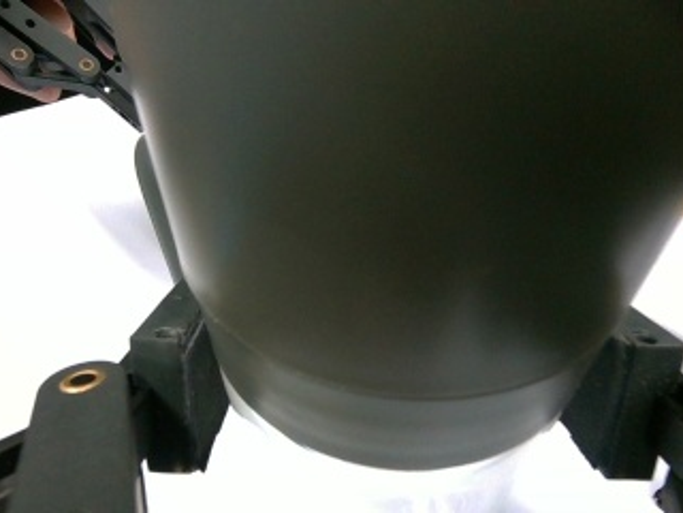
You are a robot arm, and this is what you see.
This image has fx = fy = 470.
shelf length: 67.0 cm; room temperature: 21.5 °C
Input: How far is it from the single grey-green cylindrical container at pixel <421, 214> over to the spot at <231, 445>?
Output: Straight line: 9.1 inches.
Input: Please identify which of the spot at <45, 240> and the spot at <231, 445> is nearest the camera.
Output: The closer one is the spot at <231, 445>.
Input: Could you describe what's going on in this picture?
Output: A dark grey-green, rounded container fills most of the view, with black gripper jaws on either side of its lower end. Behind it is a bright white surface. In the top left corner, part of a hand shows behind some dark mechanical linkage.
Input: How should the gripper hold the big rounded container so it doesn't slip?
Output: Grip evenly from both sides
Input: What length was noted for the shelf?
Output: 67.0 cm
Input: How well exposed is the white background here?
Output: It is very bright and looks washed out, with little detail visible.
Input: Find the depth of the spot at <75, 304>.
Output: Roughly 12.2 inches.
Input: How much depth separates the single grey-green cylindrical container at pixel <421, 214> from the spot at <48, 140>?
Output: 16.4 inches farther.
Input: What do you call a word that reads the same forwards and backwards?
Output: A palindrome
